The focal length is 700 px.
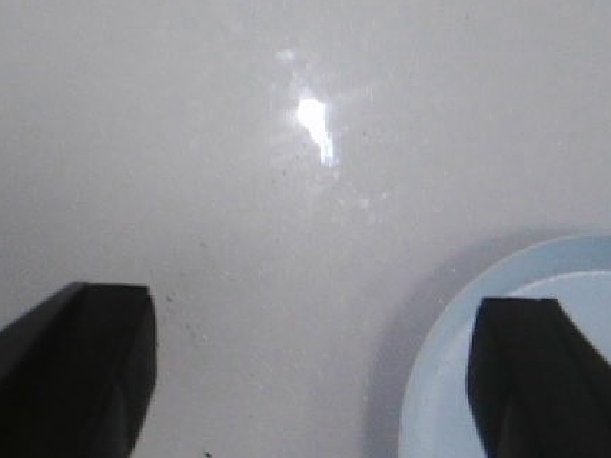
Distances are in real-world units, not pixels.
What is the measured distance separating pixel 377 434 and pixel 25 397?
0.23m

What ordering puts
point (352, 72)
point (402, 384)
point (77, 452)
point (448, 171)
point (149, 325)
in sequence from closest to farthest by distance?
point (77, 452), point (149, 325), point (402, 384), point (448, 171), point (352, 72)

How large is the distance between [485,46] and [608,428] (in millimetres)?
300

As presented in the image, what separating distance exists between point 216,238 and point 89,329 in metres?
0.23

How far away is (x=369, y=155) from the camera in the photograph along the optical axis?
1.111ft

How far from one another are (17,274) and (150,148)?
0.09m

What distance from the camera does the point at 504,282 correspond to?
1.025 feet

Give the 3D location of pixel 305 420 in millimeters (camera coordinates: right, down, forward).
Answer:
(0, 80, 301)

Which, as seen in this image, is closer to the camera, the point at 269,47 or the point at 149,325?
the point at 149,325

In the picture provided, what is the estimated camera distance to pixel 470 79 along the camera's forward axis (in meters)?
0.35

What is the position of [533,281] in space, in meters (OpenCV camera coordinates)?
(0.101, 0.023, 0.311)

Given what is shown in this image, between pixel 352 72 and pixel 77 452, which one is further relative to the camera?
pixel 352 72

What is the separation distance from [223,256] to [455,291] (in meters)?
0.11

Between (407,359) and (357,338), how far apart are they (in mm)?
23

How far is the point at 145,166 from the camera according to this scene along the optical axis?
346 mm

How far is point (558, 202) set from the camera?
1.061 ft

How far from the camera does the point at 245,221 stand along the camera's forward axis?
1.090 feet

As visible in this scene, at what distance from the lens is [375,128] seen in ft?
1.13

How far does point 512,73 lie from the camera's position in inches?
13.66

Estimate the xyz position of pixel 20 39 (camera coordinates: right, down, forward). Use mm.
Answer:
(-154, -102, 378)

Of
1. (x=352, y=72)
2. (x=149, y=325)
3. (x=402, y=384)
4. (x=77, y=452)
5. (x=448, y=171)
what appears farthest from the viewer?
(x=352, y=72)

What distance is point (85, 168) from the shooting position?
0.35 metres

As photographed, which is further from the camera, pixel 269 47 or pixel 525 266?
pixel 269 47
